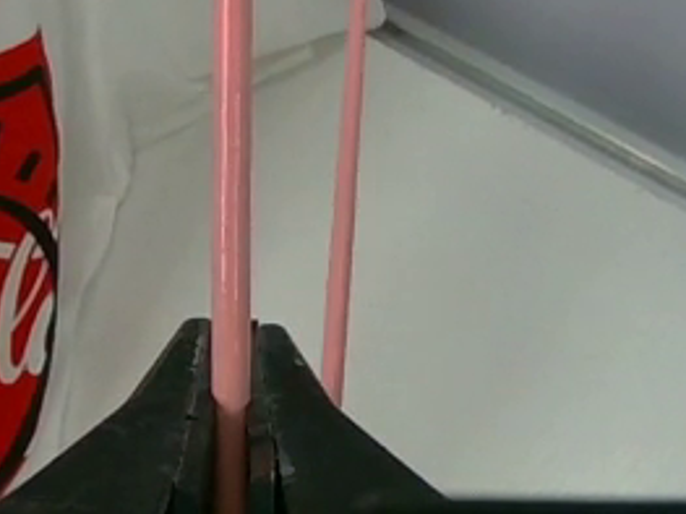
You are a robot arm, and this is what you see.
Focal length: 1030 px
Q1. Would you say the spot at pixel (178, 361) or the spot at pixel (434, 100) is farther from the camera? Use a full sentence.
A1. Given the spot at pixel (178, 361) and the spot at pixel (434, 100), the farther one from the lens is the spot at pixel (434, 100).

Q2. Say the depth of the spot at pixel (478, 246). Measure in cm. Use a full sentence.
A2. The depth of the spot at pixel (478, 246) is 50.0 cm.

Q3. Camera distance of the spot at pixel (340, 330), in cm? Use a full sentence.
A3. In this image, the depth of the spot at pixel (340, 330) is roughly 48.6 cm.

Q4. how far apart the spot at pixel (178, 361) and the spot at pixel (384, 275)
Measure in cm. Use a full sentence.
A4. The 3D distance between the spot at pixel (178, 361) and the spot at pixel (384, 275) comes to 37.8 cm.

Q5. The spot at pixel (29, 223) vs the spot at pixel (183, 37): is the first one nearer the camera? Write 1 for yes and 0 for no.
A5. 1

Q6. how far the spot at pixel (434, 100) from the spot at pixel (29, 223)
Measure in cm. Use a full sentence.
A6. The distance of the spot at pixel (434, 100) from the spot at pixel (29, 223) is about 22.5 cm.

